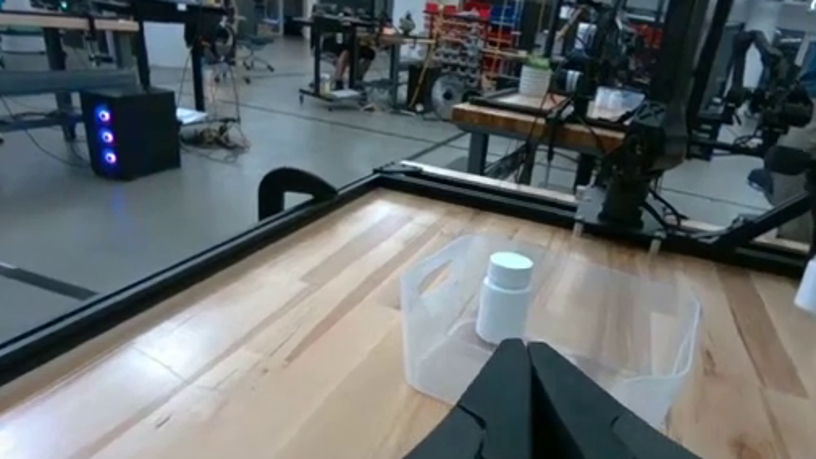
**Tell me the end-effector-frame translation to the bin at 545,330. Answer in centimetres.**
4.7 cm right, then 15.8 cm down, then 35.0 cm forward

